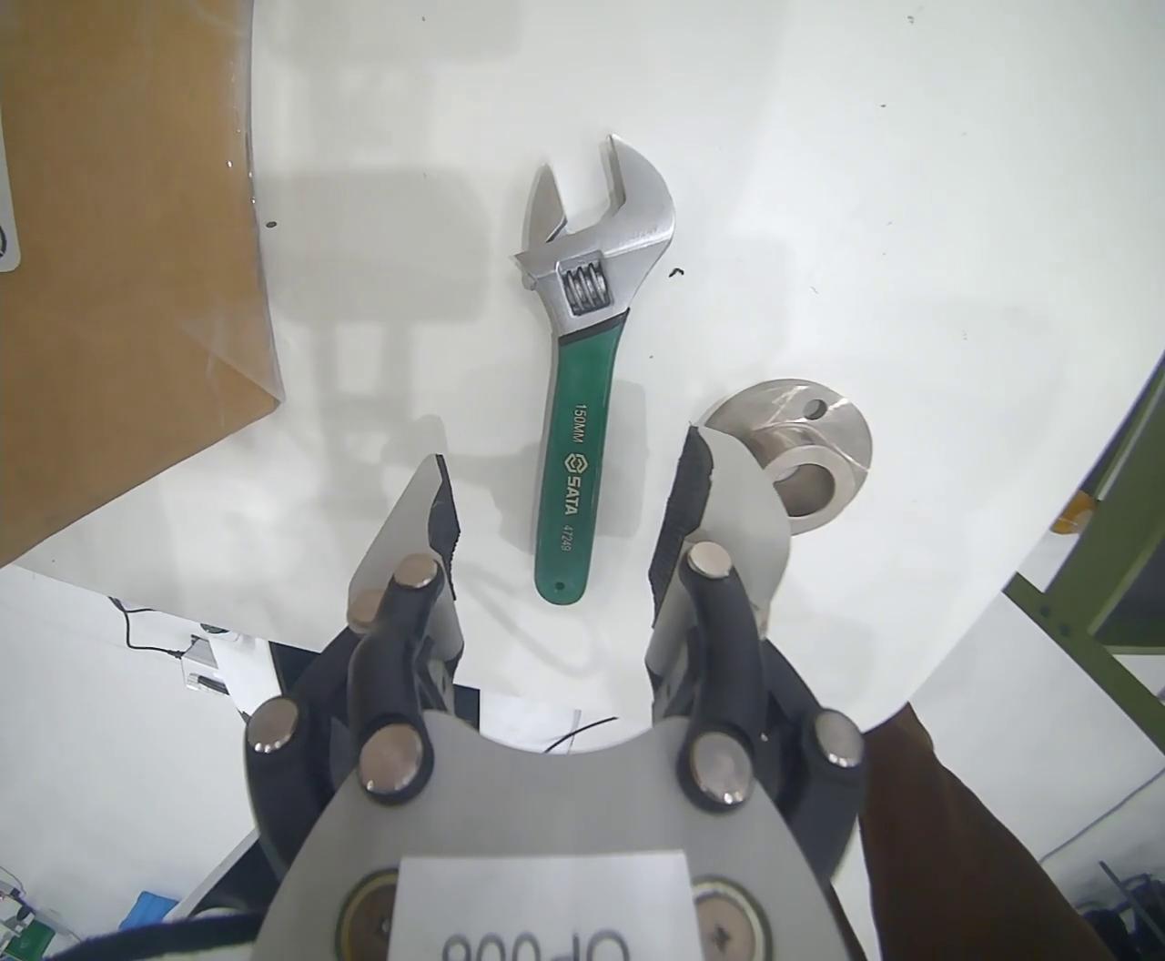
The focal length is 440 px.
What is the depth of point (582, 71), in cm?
10.6
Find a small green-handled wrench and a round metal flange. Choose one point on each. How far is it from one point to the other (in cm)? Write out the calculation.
Small green-handled wrench: pixel (588, 275), depth ≈ 12.2 cm
Round metal flange: pixel (811, 441), depth ≈ 12.7 cm
Difference in the image plane ≈ 8.2 cm
Depth difference = 12.7 − 12.2 = 0.5 cm
Distance = √(difference in the image plane² + depth difference²) = √(8.2² + 0.5²) = 8.2 cm
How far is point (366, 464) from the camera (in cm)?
16.7
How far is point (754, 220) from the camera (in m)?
0.12
